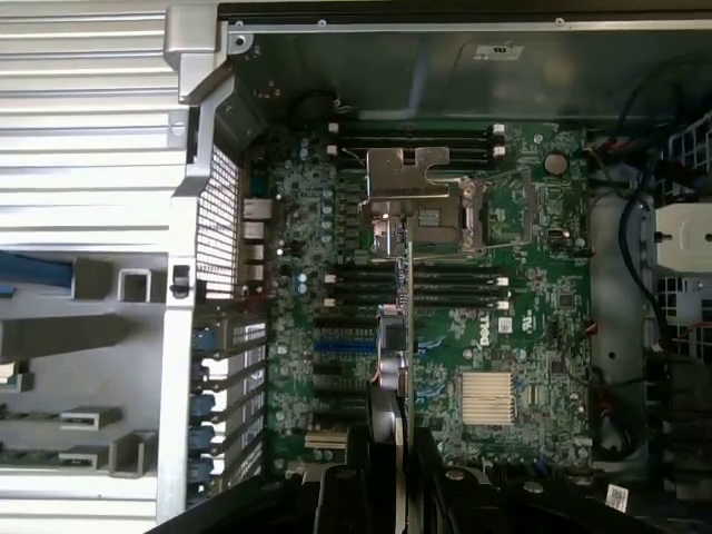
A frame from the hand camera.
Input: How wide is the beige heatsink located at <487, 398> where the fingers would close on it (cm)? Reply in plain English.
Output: That'd be about 4.4 centimeters.
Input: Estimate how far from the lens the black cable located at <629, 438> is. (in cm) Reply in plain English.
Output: Its depth is about 36.8 centimeters.
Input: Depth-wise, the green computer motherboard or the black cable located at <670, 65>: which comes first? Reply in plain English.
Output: The black cable is closer.
